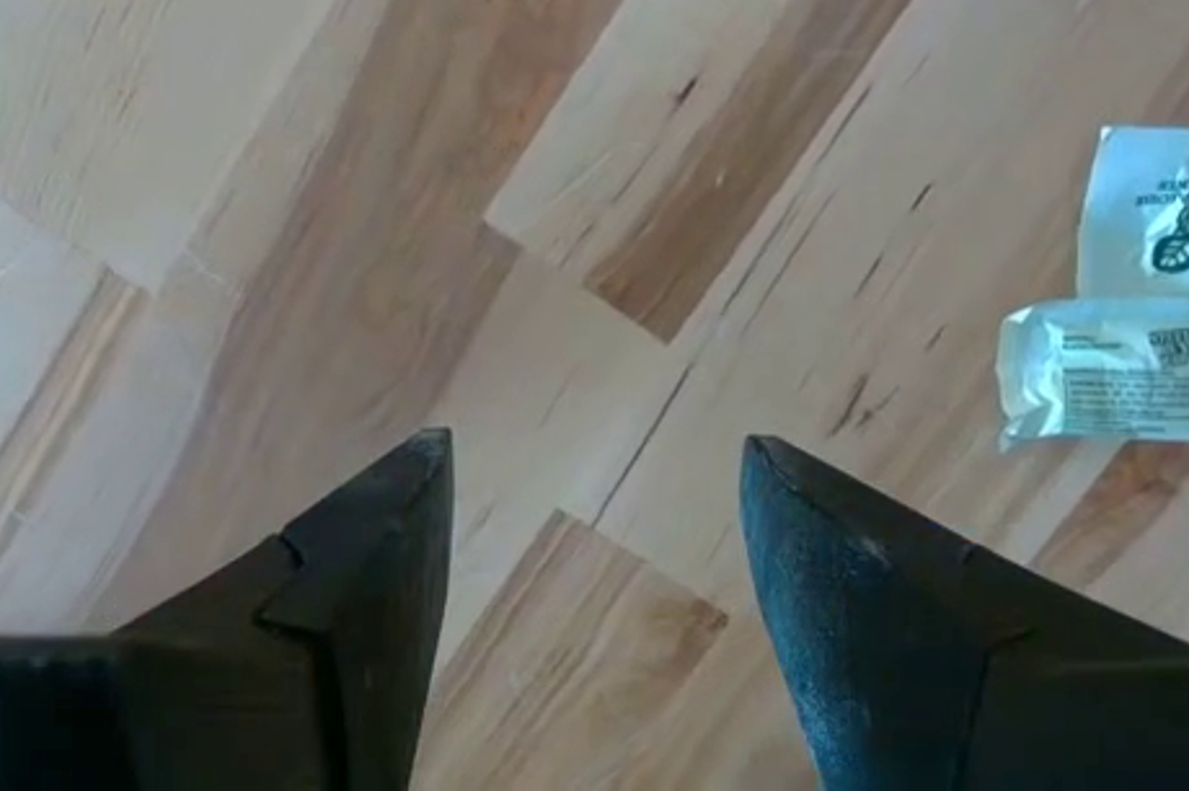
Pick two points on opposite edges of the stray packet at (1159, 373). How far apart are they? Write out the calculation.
Actual size ~ 2.7 cm
Endpoints: (1158, 298), (1160, 437)
Size in pixels = sqrt((1160 - 1158)**2 + (437 - 298)**2) = 139 px
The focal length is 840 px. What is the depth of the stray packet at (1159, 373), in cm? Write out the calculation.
Distance from the camera = focal length * actual size / size in pixels = 840 * 2.7 / 139 = 16.3 cm
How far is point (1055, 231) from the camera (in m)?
0.161
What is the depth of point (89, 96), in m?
0.157
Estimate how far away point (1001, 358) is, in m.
0.163
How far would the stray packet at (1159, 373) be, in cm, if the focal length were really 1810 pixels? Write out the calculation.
Distance from the camera = focal length * actual size / size in pixels = 1810 * 2.7 / 139 = 35.2 cm
